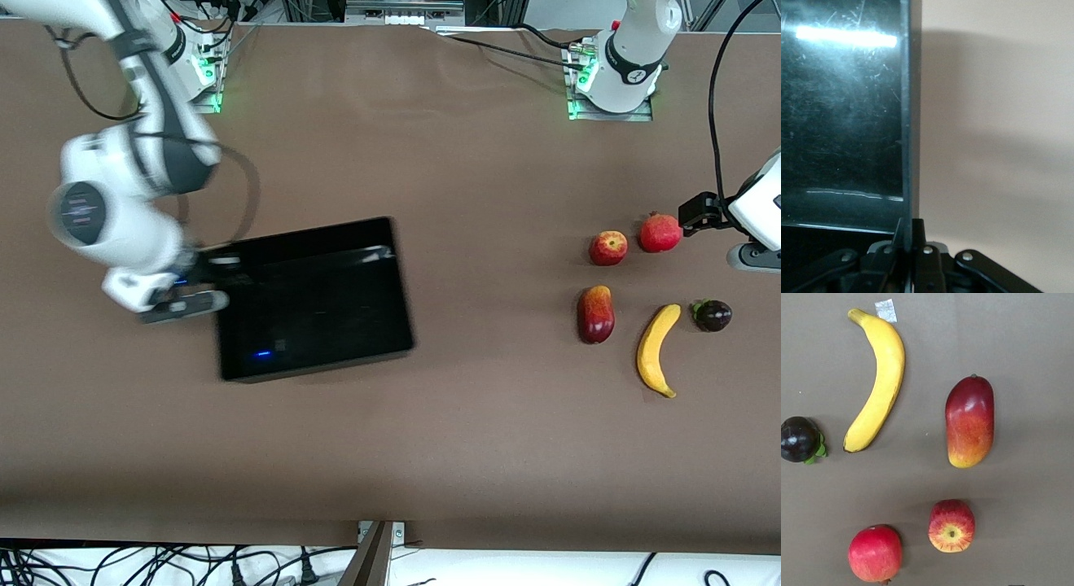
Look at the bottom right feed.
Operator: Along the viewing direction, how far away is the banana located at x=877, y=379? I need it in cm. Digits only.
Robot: 47.7
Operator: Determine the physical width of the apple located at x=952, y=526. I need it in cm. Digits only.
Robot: 6.1
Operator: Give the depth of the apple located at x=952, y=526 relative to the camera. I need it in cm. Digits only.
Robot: 49.2
